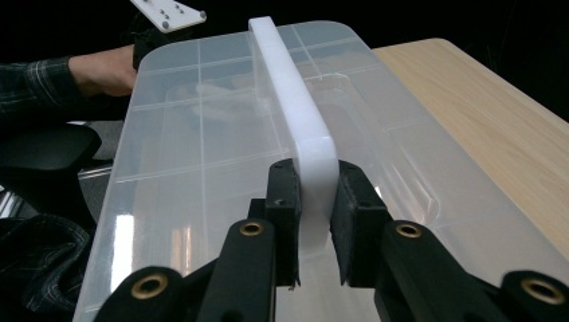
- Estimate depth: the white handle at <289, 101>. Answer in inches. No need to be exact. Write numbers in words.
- five inches
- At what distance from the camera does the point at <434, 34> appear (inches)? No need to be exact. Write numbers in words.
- forty-seven inches
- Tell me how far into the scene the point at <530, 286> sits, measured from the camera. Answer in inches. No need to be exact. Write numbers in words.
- two inches
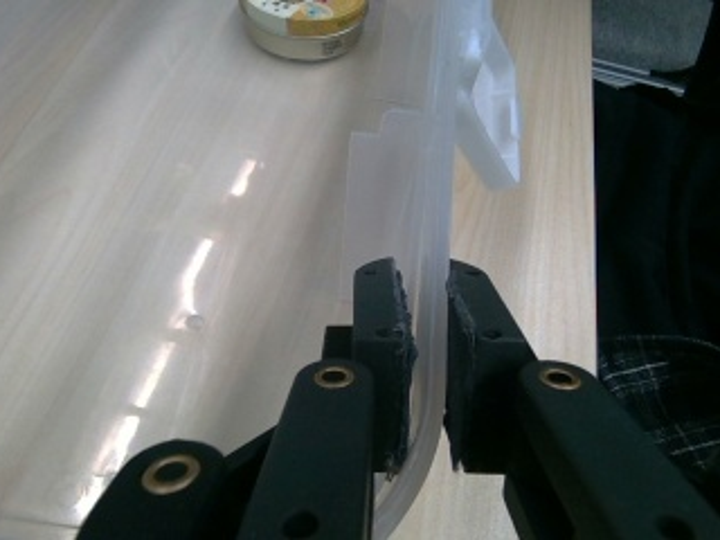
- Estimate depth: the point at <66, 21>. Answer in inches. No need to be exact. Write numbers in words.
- eleven inches
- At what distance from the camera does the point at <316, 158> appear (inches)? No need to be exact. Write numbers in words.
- nine inches
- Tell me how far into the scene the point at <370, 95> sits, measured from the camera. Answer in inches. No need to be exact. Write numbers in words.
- ten inches
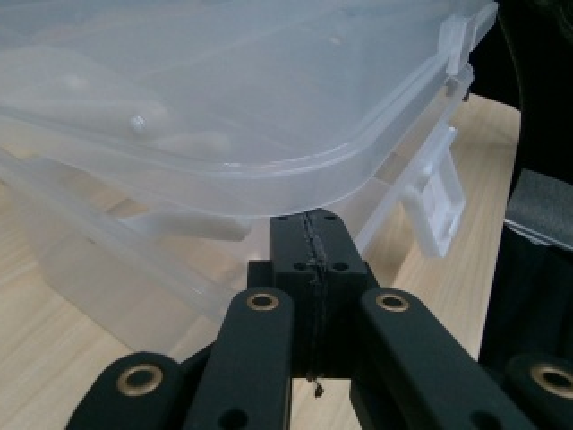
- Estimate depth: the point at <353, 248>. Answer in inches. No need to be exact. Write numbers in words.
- four inches
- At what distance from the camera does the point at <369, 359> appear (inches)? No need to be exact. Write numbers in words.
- three inches
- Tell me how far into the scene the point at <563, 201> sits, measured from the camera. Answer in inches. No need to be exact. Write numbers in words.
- sixty-one inches
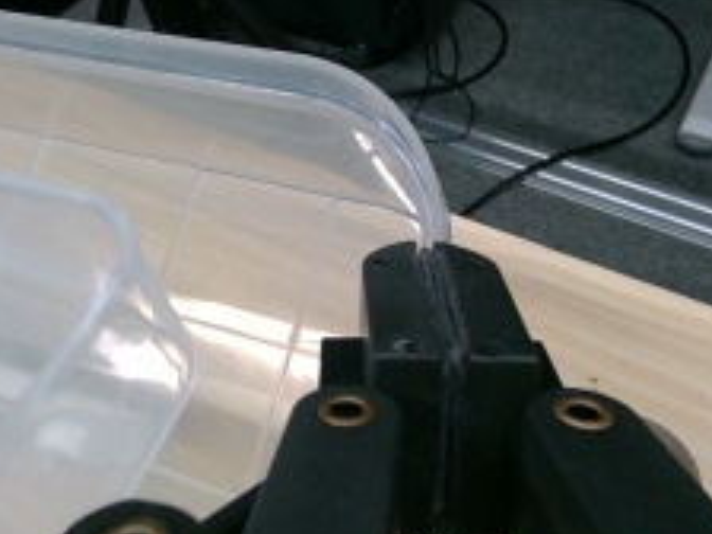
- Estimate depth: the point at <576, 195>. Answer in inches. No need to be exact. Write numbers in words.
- forty-six inches
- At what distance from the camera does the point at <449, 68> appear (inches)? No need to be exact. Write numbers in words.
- fifty-five inches
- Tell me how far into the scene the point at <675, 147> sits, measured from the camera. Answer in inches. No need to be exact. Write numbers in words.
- forty-seven inches
